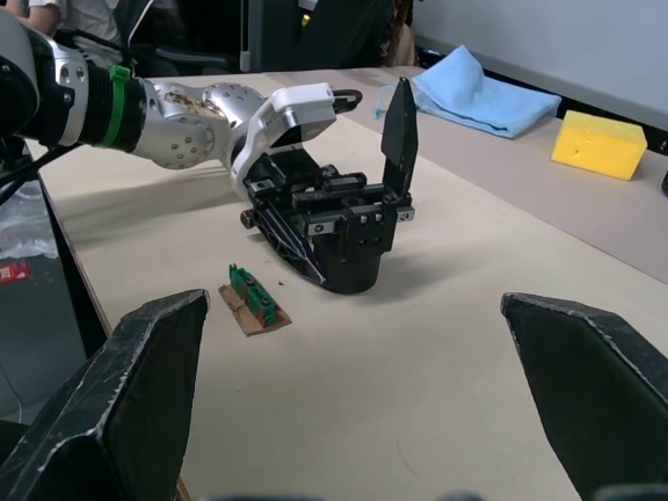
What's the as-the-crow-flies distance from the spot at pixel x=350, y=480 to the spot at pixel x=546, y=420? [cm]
About 13.2 cm, straight-line.
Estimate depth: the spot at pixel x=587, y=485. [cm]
It's about 7.4 cm away.
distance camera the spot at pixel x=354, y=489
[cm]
Close to 19.3 cm.
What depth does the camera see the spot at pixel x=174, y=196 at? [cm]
39.7 cm.
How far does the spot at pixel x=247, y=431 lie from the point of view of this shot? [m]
I'd say 0.211 m.
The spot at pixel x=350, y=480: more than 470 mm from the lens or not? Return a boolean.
False
